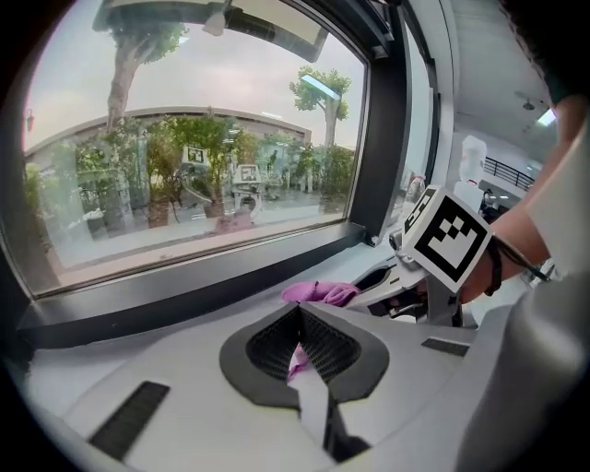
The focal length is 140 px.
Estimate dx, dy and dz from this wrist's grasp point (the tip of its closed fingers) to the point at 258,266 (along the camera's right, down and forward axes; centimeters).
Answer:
(-6.6, -0.3, 9.8)

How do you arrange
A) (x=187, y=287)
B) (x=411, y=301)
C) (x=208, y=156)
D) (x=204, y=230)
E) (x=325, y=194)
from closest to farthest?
(x=411, y=301), (x=187, y=287), (x=208, y=156), (x=204, y=230), (x=325, y=194)

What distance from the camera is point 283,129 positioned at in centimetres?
23.4

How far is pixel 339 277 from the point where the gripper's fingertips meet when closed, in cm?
18.9

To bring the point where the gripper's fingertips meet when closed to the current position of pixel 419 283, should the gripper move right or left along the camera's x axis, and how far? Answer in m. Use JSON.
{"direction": "right", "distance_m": 0.099}

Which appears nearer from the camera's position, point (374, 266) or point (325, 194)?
point (374, 266)

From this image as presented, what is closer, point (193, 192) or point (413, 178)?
point (193, 192)

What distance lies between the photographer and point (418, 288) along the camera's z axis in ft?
0.333

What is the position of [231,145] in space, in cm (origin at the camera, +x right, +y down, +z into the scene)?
(-10.6, -14.7, 19.5)

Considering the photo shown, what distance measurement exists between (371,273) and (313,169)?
0.856ft

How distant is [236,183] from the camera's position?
0.227 meters

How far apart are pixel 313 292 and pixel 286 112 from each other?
0.322 metres

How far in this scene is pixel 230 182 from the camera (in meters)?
0.219

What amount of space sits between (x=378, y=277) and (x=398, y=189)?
33.3 cm

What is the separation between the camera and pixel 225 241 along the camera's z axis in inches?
9.63

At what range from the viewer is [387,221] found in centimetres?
39.2

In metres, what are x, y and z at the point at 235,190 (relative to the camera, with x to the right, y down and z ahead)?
(-0.107, -0.078, 0.230)

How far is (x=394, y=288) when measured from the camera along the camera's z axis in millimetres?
110

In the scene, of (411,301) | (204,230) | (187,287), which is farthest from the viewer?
(204,230)

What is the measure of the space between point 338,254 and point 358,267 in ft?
0.195

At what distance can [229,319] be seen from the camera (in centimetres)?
16.9

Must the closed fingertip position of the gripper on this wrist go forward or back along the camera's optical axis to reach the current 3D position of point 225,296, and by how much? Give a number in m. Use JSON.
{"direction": "forward", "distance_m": 0.071}

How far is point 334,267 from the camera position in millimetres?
303

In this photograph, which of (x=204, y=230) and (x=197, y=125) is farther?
(x=204, y=230)

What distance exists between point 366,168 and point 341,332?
0.440 metres

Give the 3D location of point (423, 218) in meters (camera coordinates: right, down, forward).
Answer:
(0.098, -0.013, 0.085)

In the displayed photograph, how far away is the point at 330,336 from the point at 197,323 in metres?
0.191
